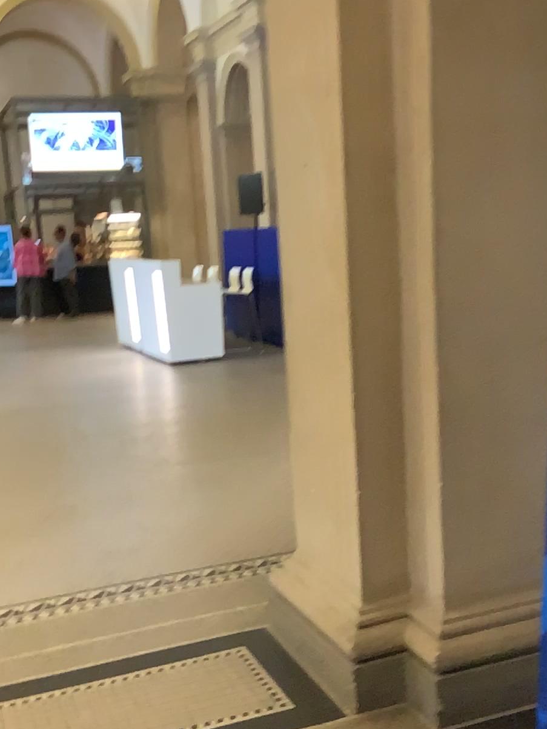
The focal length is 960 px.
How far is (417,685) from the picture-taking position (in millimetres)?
2776

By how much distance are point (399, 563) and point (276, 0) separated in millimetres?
1736

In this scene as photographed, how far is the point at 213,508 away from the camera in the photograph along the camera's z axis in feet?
16.0

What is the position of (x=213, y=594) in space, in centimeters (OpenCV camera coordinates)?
(-24, 92, 382)

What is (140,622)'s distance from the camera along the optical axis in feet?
11.8

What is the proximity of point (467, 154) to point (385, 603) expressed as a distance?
4.38 feet

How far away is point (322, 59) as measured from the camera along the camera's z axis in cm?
283

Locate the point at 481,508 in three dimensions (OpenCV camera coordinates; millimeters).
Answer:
(616, 427, 2831)

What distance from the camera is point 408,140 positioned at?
263cm

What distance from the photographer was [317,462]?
3081mm

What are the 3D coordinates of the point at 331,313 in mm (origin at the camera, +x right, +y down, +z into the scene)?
(175, -154, 2921)

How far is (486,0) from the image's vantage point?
2.64 m

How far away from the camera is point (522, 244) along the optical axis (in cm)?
275

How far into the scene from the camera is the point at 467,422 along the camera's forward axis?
279 cm
